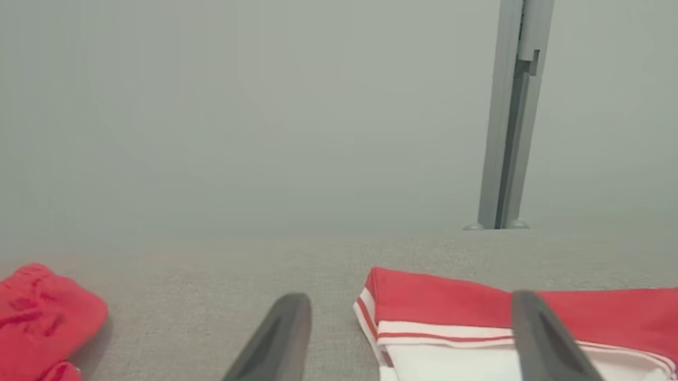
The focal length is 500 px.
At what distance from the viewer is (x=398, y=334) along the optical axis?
0.885 ft

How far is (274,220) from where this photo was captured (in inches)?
31.53

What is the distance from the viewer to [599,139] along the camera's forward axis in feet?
2.44

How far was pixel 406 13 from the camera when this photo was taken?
2.280 feet

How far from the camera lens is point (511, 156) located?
2.535 feet

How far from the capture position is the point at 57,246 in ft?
2.70

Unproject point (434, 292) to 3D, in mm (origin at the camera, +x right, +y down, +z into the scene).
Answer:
(57, 62, 296)

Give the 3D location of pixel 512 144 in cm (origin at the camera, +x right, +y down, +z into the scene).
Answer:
(26.6, -7.2, 76.5)

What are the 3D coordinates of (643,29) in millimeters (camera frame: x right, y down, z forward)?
(426, -230, 688)

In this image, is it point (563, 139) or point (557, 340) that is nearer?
point (557, 340)

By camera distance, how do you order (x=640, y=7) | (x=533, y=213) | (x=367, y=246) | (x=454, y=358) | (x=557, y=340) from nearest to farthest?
(x=557, y=340)
(x=454, y=358)
(x=367, y=246)
(x=640, y=7)
(x=533, y=213)

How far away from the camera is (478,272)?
0.38 meters

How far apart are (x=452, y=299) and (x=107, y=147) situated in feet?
2.06

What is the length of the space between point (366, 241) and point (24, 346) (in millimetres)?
260

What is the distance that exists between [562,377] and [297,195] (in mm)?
722

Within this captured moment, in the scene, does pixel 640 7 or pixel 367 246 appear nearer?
pixel 367 246

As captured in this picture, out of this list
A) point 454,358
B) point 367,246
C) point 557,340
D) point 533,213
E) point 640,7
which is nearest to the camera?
point 557,340

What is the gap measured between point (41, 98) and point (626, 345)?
0.77m

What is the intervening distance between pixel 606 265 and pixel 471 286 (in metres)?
0.16

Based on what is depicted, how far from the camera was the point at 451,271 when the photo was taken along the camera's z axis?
383mm

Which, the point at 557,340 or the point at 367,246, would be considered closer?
the point at 557,340

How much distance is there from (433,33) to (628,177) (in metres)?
0.39

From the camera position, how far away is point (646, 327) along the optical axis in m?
0.27
